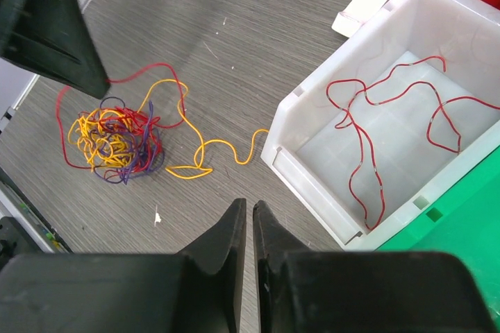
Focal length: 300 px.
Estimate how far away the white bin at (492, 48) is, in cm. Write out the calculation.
Actual size ≈ 12.0 cm
Edges: (351, 37), (470, 169)
Size in the image = sqrt((470 - 351)^2 + (169 - 37)^2) = 178 px
Distance from the camera = focal length * actual size / size in the image = 300 * 12.0 / 178 = 20.2 cm
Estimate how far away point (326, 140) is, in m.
0.285
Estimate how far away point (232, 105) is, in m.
0.332
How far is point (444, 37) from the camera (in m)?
0.230
